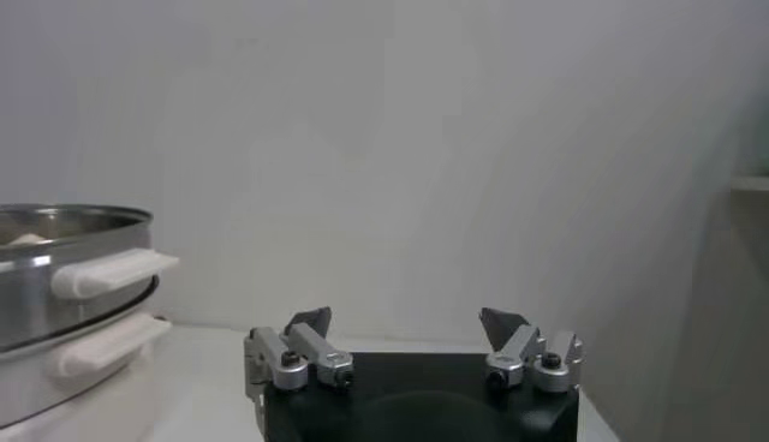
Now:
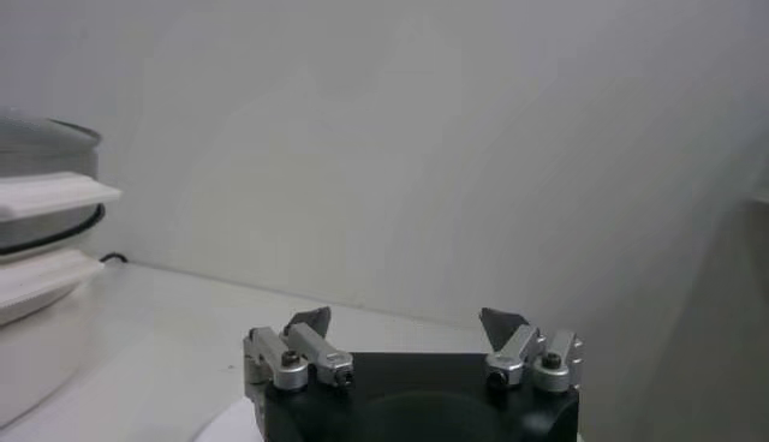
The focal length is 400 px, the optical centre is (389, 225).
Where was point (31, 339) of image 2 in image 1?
[116, 395]
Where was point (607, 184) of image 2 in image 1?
[597, 193]
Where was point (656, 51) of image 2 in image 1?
[618, 71]
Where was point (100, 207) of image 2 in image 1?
[154, 277]
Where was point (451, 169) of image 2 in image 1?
[453, 199]
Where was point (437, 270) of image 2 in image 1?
[455, 293]
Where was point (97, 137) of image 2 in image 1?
[148, 217]
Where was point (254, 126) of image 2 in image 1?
[271, 185]
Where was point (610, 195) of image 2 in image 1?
[602, 202]
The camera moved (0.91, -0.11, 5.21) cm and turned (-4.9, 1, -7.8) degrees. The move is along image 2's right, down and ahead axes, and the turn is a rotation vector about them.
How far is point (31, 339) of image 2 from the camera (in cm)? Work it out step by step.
In image 1: (116, 395)
Lens distortion: small
Without the rotation = (116, 395) rotated by (4.9, -1, 7.8) degrees = (95, 320)
Parallax in x = 95 - 31 = 64 px
Pixels from centre = 95 - 389 = -294 px
Depth = (focal length * move right - pixels from centre * move ahead) / parallax = (400 * 0.91 - (-294) * 5.21) / 64 = (364 - (-1531.74)) / 64 = 1895.74 / 64 = 29.6 cm
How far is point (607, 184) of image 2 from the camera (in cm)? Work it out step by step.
In image 1: (597, 193)
Lens distortion: small
Without the rotation = (597, 193) rotated by (4.9, -1, 7.8) degrees = (594, 187)
Parallax in x = 594 - 607 = -13 px
Pixels from centre = 594 - 389 = 205 px
Depth = (focal length * move right - pixels from centre * move ahead) / parallax = (400 * 0.91 - 205 * 5.21) / (-13) = (364 - 1068.05) / (-13) = -704.05 / (-13) = 54.2 cm
